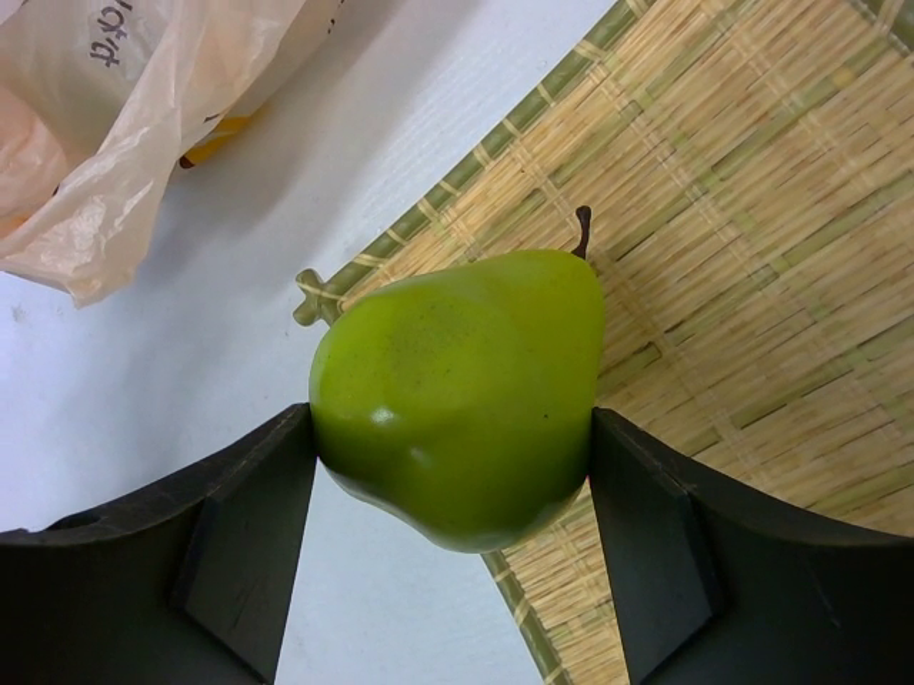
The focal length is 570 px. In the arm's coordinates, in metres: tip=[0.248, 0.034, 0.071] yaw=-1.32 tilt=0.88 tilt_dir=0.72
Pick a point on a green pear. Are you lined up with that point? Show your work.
Green pear: pixel (457, 393)
Where the gripper would land if it went straight down: (452, 418)
Gap right in the image ≈ 0.017 m
Gap up in the image ≈ 0.013 m
Image right, in the arm's axes = (cos(yaw), sin(yaw)) = (cos(-1.32), sin(-1.32)) = (0.248, -0.969)
Image up, in the arm's axes = (-sin(yaw), cos(yaw)) = (0.969, 0.248)
Move = gap right × image right + gap up × image up = 0.017 × (0.248, -0.969) + 0.013 × (0.969, 0.248) = (0.017, -0.013) m
Target = tip + move = (0.248, 0.034) + (0.017, -0.013) = (0.265, 0.021) m
Length of the move = √(0.017² + (-0.013)²) = 0.021 m
Lined up (within 0.02 m)? 0.021 ≥ 0.02, so no
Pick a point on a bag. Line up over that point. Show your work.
Bag: pixel (129, 116)
Where the gripper would land if it went straight down: (452, 418)
Gap right in the image ≈ -0.131 m
Gap up in the image ≈ 0.098 m
Image right, in the arm's axes = (cos(yaw), sin(yaw)) = (cos(-1.32), sin(-1.32)) = (0.248, -0.969)
Image up, in the arm's axes = (-sin(yaw), cos(yaw)) = (0.969, 0.248)
Move = gap right × image right + gap up × image up = -0.131 × (0.248, -0.969) + 0.098 × (0.969, 0.248) = (0.062, 0.151) m
Target = tip + move = (0.248, 0.034) + (0.062, 0.151) = (0.310, 0.185) m
Length of the move = √(0.062² + 0.151²) = 0.163 m
Lined up already (within 0.02 m)? 0.163 ≥ 0.02, so no
